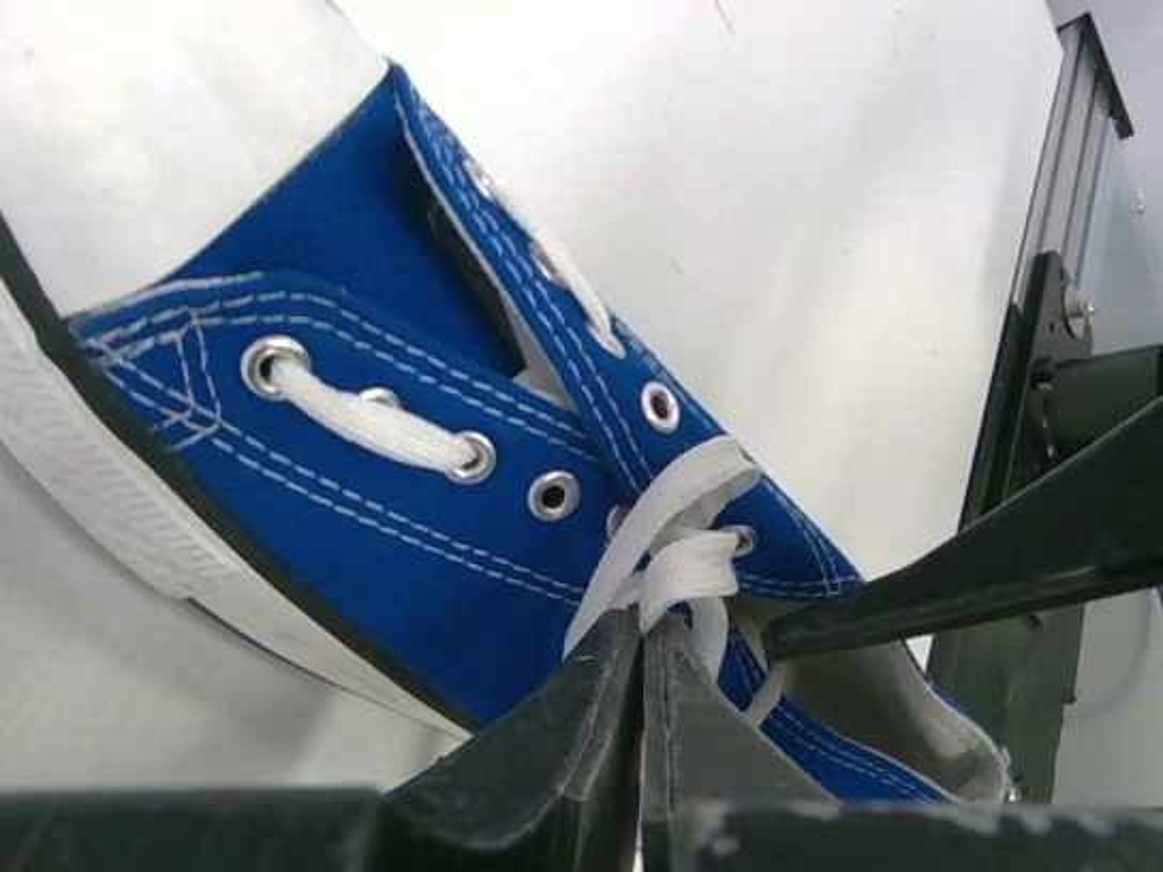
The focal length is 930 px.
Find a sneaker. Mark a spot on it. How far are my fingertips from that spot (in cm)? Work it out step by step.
Where the fingertips would meet: at (649, 626), depth ≈ 14.9 cm
Sneaker: at (285, 351), depth ≈ 13.5 cm
Ahead = object depth − fingertip depth = 13.5 − 14.9 = -1.4 cm
Right of the fingertips ≈ -5.3 cm
Down from the fingertips ≈ -4.2 cm
Distance = √(ahead² + right² + down²) = √((-1.4)² + (-5.3)² + (-4.2)²) = 6.9 cm
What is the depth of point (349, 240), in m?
0.143
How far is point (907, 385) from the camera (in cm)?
36.5
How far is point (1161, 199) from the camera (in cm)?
66.6
